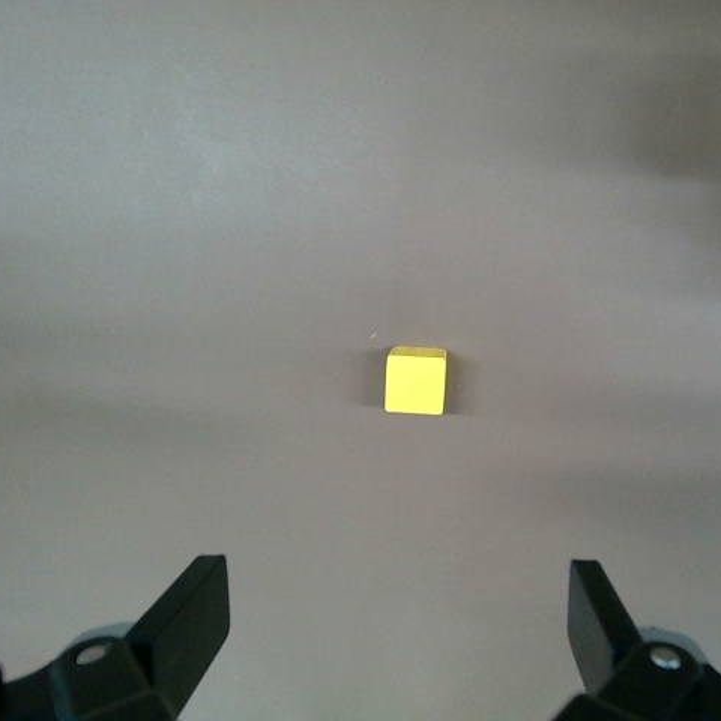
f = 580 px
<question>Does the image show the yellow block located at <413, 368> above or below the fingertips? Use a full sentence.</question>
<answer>The yellow block located at <413, 368> appears above the fingertips in the image.</answer>
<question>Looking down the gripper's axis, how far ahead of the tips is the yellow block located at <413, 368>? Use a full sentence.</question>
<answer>Ignoring sideways offset, the yellow block located at <413, 368> is ahead of the fingertips along the gripper's axis by 32.5 cm.</answer>
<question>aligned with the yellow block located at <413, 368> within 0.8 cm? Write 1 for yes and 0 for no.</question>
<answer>0</answer>
